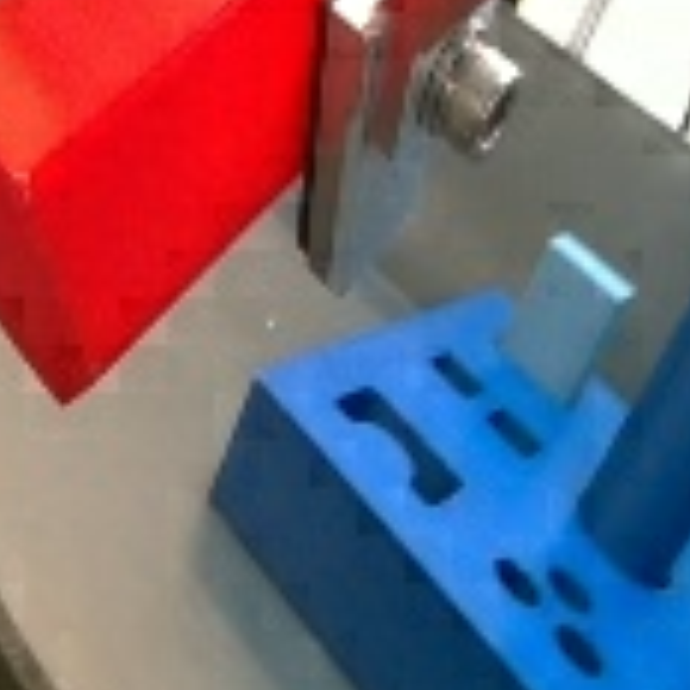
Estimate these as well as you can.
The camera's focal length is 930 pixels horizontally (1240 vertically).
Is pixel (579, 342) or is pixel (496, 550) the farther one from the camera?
Pixel (579, 342)
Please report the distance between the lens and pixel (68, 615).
30.5 cm
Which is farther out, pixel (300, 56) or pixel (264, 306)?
Pixel (264, 306)
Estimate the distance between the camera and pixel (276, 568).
36.8 cm
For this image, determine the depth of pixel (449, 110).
11.9 cm
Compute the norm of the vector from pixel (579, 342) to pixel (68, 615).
27.5 cm
